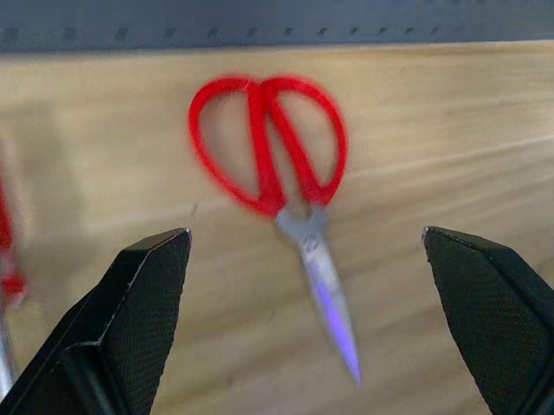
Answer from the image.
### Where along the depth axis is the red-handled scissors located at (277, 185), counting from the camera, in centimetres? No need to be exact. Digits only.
18

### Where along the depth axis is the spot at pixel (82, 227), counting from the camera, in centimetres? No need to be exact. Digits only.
15

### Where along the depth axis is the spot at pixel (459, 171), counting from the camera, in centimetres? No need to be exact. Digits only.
23

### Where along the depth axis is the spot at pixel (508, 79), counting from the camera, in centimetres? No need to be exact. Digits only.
28

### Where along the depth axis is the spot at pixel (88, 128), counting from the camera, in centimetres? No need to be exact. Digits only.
17

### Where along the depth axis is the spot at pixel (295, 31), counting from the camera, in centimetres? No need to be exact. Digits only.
24

